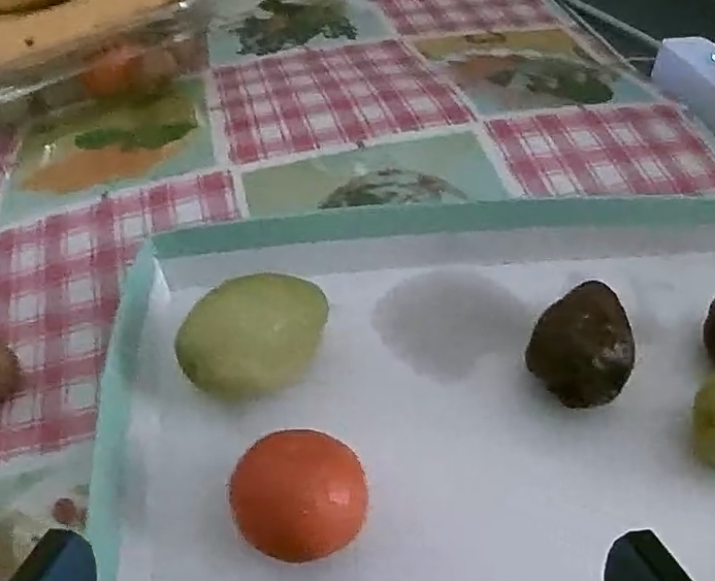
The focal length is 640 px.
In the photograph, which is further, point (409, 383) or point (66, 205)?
point (66, 205)

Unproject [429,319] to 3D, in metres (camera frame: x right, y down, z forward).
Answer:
(0.027, 0.011, 0.238)

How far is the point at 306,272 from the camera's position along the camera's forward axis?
0.827 ft

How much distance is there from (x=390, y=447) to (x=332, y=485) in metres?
0.044

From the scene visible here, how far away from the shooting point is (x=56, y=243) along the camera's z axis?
27.0 cm

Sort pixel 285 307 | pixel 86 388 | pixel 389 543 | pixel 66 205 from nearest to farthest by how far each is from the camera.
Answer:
pixel 389 543 < pixel 285 307 < pixel 86 388 < pixel 66 205

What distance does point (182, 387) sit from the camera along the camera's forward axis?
0.220 meters

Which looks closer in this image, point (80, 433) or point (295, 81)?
point (80, 433)

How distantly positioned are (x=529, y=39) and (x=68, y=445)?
36.9 centimetres

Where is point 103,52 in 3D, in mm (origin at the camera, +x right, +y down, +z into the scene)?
(-139, -135, 315)

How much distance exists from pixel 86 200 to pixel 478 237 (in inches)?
7.23

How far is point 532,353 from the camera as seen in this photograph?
0.676 feet

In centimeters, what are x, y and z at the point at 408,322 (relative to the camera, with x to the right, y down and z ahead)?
(1.9, 1.2, 23.7)

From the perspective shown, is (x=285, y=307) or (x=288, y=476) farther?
(x=285, y=307)

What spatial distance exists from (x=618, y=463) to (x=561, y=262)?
0.092 meters

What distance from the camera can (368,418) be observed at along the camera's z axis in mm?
211

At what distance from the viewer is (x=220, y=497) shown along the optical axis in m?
0.193

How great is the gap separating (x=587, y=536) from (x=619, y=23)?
0.370 m

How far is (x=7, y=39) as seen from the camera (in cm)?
29.9

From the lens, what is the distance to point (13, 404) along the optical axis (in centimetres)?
22.0

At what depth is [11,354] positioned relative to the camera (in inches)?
8.58

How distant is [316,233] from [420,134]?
0.096 metres

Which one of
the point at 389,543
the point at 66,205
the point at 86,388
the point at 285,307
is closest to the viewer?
the point at 389,543
